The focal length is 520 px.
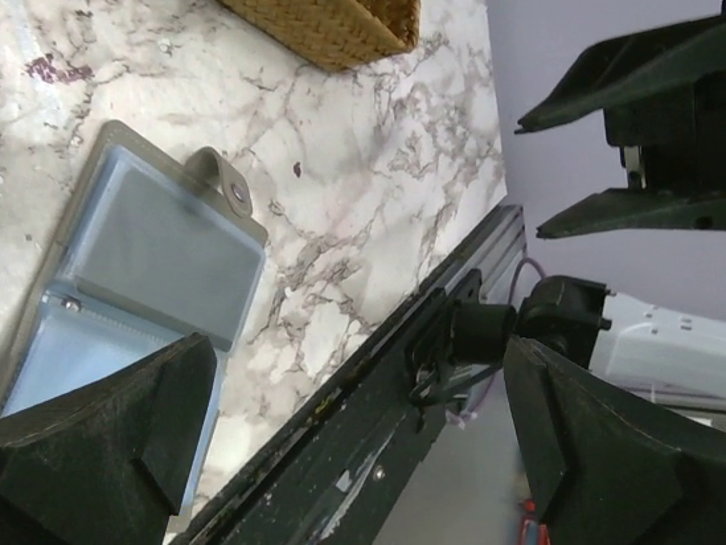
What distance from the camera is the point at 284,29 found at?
286 millimetres

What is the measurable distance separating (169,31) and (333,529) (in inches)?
12.57

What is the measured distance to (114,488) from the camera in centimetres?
9.9

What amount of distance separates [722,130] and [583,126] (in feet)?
1.468

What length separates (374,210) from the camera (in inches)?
16.14

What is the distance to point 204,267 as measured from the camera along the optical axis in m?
0.247

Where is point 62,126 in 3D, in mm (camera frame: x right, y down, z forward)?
(-116, -56, 203)

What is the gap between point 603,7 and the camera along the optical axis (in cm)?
60.9

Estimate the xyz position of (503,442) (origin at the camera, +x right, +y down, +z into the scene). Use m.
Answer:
(0.198, 0.239, 0.717)

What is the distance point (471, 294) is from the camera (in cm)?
58.2

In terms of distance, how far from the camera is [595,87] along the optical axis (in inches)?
9.93

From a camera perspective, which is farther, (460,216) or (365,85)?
(460,216)

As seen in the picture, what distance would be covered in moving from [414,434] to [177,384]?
369 millimetres

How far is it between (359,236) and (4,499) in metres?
0.328

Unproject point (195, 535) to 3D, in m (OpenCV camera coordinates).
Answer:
(-0.086, 0.134, 0.262)

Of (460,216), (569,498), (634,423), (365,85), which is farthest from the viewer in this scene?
(460,216)

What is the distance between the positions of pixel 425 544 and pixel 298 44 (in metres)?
0.447

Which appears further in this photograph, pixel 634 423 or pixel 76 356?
pixel 76 356

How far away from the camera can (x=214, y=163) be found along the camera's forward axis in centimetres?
25.2

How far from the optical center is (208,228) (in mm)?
249

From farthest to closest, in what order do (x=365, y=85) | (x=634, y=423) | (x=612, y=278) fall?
(x=612, y=278)
(x=365, y=85)
(x=634, y=423)

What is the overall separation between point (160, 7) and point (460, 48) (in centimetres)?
40.7
